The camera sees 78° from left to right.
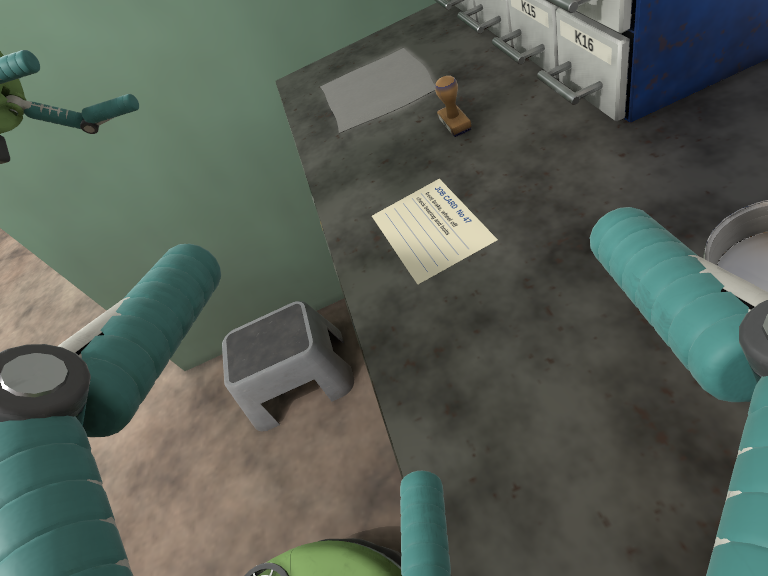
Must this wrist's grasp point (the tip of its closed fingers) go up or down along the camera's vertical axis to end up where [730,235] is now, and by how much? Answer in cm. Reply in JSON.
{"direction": "up", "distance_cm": 6.2}

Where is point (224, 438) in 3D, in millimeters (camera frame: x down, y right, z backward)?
(485, -514, -1539)

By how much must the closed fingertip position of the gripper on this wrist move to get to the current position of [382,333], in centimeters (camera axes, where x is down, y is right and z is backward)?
(3.4, -0.8, -38.7)

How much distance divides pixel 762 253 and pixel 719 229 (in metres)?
0.045

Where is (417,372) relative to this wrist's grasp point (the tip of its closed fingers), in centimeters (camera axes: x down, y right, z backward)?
(6.8, 2.6, -34.3)

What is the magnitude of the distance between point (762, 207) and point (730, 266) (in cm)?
5.8

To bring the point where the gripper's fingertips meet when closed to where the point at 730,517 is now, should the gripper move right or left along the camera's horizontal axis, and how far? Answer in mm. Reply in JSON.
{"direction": "right", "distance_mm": 33}

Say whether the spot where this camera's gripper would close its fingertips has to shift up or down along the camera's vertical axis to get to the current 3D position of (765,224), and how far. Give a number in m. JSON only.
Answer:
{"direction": "up", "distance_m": 0.072}

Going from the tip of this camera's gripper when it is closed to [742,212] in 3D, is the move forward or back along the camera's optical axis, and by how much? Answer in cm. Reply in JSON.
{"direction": "forward", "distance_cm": 29.2}

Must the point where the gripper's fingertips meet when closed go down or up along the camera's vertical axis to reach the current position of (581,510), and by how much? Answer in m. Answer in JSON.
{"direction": "down", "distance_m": 0.150}

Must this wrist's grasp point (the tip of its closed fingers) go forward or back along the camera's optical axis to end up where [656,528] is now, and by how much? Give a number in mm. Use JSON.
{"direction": "forward", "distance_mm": 205}

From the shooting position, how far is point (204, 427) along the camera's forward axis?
62.70 inches

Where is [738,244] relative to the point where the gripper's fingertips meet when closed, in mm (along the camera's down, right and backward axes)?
(-55, 315, -305)

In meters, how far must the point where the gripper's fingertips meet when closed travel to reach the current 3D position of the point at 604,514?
0.308

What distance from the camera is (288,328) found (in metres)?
1.442

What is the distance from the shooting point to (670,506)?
0.339 m

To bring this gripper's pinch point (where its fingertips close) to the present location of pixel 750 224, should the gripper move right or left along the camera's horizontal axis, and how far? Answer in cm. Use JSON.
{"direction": "right", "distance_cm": 32.1}

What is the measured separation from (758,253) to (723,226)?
0.135 feet

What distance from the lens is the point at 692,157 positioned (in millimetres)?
529

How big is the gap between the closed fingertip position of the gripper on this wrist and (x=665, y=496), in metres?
0.320
